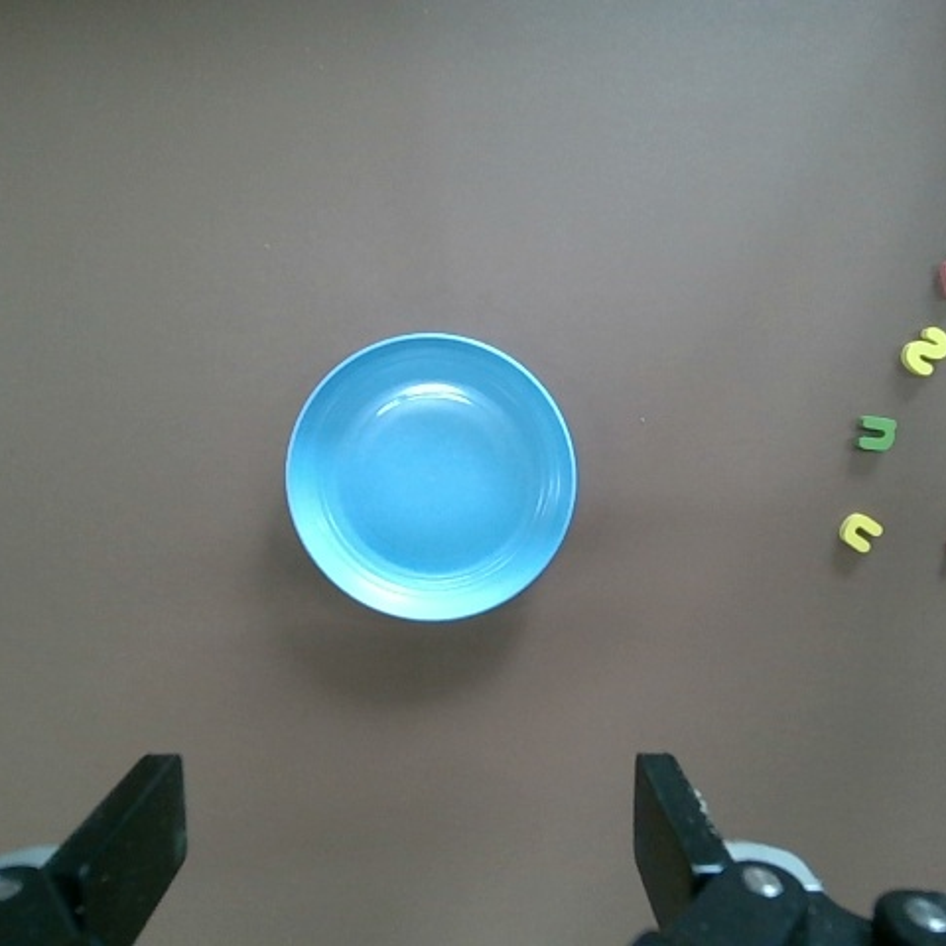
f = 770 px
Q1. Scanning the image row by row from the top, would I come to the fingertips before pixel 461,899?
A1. yes

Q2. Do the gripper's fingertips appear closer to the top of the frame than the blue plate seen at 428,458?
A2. no

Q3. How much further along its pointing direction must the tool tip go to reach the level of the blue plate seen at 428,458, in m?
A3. 0.378

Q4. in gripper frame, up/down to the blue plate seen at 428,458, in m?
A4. up by 0.046

